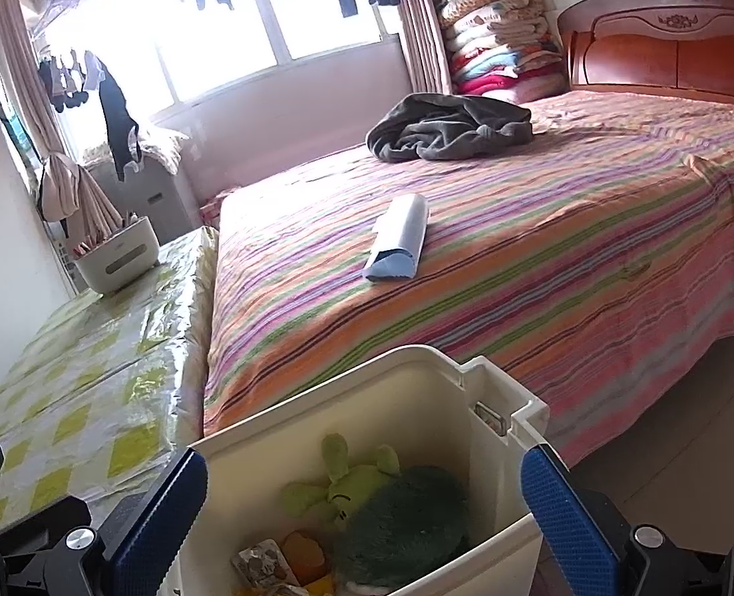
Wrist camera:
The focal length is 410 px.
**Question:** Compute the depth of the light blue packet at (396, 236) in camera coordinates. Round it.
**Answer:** 39cm

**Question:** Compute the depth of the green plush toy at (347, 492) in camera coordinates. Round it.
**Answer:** 26cm

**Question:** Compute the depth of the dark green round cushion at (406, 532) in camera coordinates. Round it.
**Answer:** 23cm

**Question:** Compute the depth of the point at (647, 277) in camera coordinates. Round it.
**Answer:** 46cm

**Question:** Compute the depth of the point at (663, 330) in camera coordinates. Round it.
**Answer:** 50cm

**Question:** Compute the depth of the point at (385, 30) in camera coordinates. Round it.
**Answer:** 254cm

